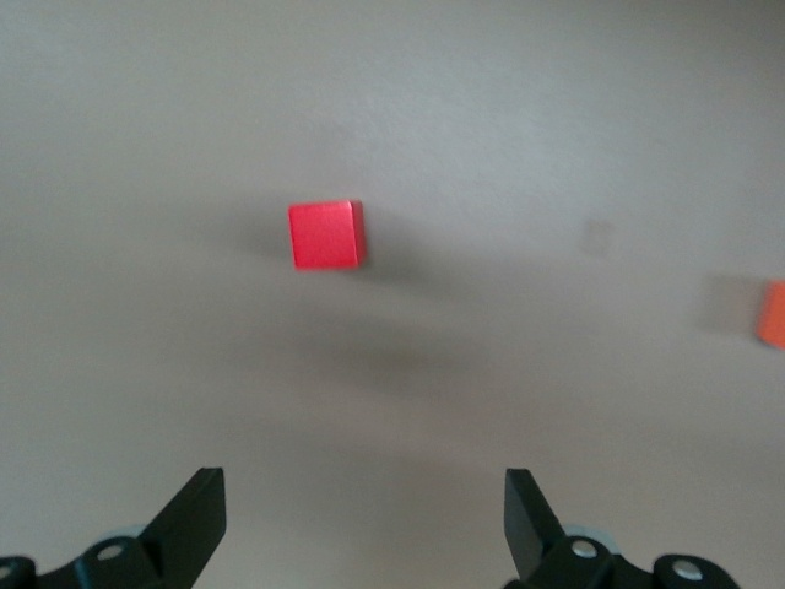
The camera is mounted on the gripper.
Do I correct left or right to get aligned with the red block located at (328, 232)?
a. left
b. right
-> a. left
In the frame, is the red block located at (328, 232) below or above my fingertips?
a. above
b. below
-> a. above
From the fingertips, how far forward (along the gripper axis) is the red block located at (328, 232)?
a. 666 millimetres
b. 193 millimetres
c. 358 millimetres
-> b. 193 millimetres
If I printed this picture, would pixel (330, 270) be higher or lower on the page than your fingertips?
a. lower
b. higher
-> b. higher
